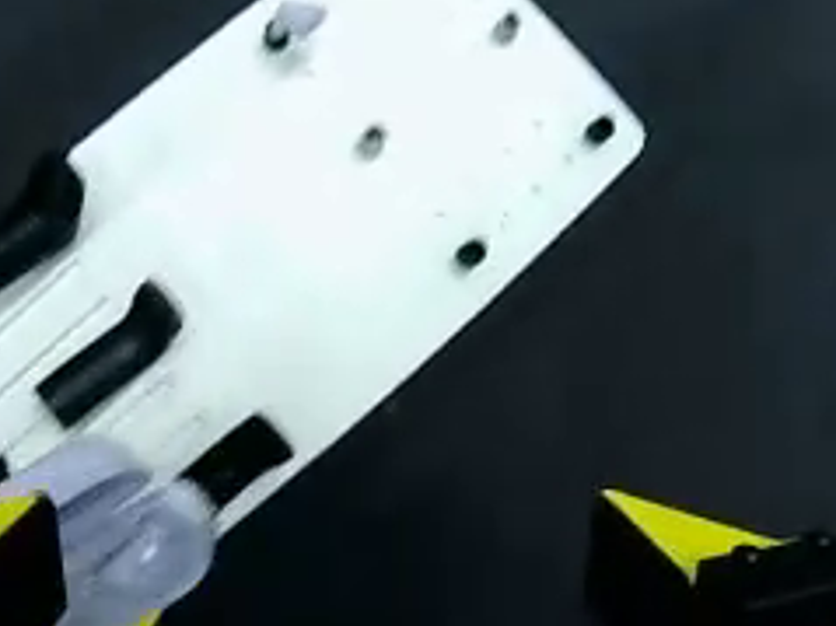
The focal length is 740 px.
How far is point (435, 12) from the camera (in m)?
0.31
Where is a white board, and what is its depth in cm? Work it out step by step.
Location: (239, 194)
Opposite edges: (148, 92), (402, 382)
Span in the image = sqrt((402 - 148)^2 + (382 - 92)^2) = 386 px
Actual span ≈ 15.7 cm
Depth = focal length * actual span / span in the image = 740 * 15.7 / 386 = 30.1 cm
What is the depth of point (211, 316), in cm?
28.5
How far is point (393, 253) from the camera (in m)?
0.29
